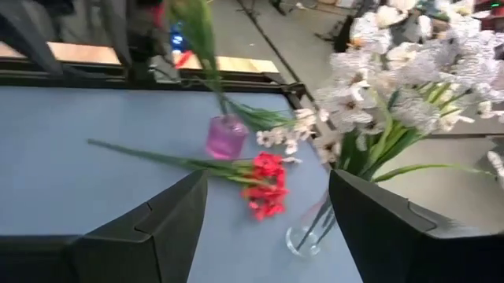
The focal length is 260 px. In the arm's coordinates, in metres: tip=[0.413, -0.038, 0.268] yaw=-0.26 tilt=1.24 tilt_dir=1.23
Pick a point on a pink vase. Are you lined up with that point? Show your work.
Pink vase: pixel (228, 132)
Going straight down, the gripper lands: below the picture
Error right in the picture ≈ -0.005 m
Error up in the picture ≈ 0.274 m
Picture right, in the arm's axes = (cos(yaw), sin(yaw)) = (cos(-0.26), sin(-0.26)) = (0.966, -0.257)
Picture up, in the arm's axes = (-sin(yaw), cos(yaw)) = (0.257, 0.966)
Move = error right × picture right + error up × picture up = -0.005 × (0.966, -0.257) + 0.274 × (0.257, 0.966) = (0.066, 0.266) m
Target = tip + move = (0.413, -0.038) + (0.066, 0.266) = (0.479, 0.228) m
Length of the move = √(0.066² + 0.266²) = 0.274 m
Lined up (within 0.02 m)? 0.274 ≥ 0.02, so no
